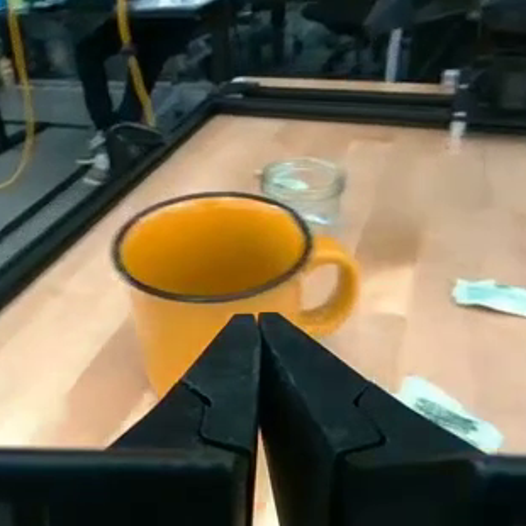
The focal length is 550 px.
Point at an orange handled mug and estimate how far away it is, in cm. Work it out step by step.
Pixel: (216, 251)
Endpoints: (132, 310), (326, 237)
Span in the image = sqrt((326 - 132)^2 + (310 - 237)^2) = 207 px
Real span: about 12.4 cm
Distance = focal length * real span / span in the image = 550 * 12.4 / 207 = 32.9 cm
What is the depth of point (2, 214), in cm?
253.1
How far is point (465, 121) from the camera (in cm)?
63.9
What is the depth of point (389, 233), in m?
0.479
